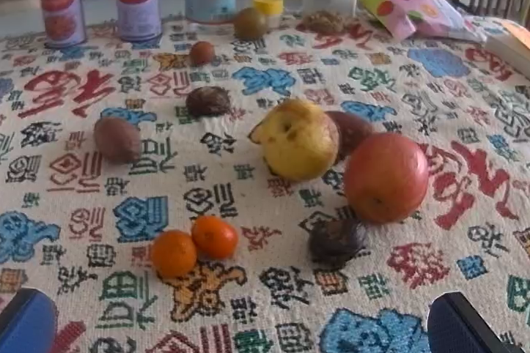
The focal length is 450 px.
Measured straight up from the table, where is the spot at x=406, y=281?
0.0 cm

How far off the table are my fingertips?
13.9 cm

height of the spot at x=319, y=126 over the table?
5.3 cm

